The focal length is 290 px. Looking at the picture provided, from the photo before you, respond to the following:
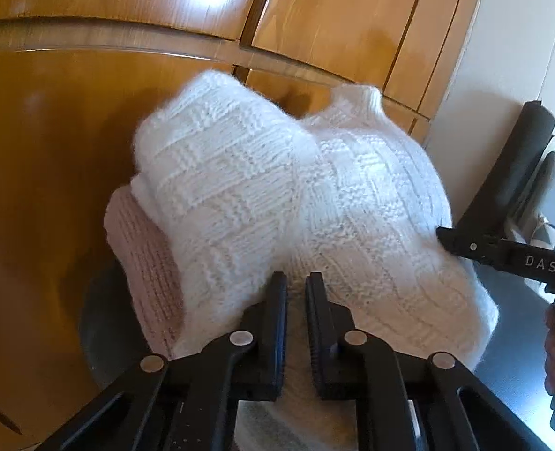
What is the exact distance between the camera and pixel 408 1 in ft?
1.177

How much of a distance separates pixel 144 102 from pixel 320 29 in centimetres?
23.0

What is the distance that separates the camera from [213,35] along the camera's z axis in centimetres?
22.2

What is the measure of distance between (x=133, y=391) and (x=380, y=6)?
1.668 feet

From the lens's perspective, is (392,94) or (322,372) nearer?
(322,372)

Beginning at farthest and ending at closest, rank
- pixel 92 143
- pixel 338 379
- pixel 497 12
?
1. pixel 497 12
2. pixel 92 143
3. pixel 338 379

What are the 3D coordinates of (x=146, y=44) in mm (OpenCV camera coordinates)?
(-112, -147, 186)

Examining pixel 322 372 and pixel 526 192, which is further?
pixel 526 192

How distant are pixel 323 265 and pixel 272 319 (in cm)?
4.9

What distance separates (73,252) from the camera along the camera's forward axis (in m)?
0.249

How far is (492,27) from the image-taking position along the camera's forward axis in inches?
27.56

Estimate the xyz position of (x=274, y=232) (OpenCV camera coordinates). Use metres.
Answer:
(-0.001, 0.003, 0.134)

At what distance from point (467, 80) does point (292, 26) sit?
39.91 inches

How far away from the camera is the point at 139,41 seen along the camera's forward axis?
18.0 cm

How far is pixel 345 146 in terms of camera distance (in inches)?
6.81

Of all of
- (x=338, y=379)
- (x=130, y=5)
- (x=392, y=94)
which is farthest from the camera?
(x=392, y=94)

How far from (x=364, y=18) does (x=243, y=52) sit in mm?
218

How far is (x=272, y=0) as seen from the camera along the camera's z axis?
0.747 feet

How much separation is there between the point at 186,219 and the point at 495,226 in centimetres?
103.0

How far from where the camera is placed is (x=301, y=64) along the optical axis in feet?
1.042

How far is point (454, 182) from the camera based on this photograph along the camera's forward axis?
1.017m

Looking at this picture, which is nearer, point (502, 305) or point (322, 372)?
point (322, 372)

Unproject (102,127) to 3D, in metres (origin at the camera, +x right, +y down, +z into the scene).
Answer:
(-0.153, -0.082, 0.206)
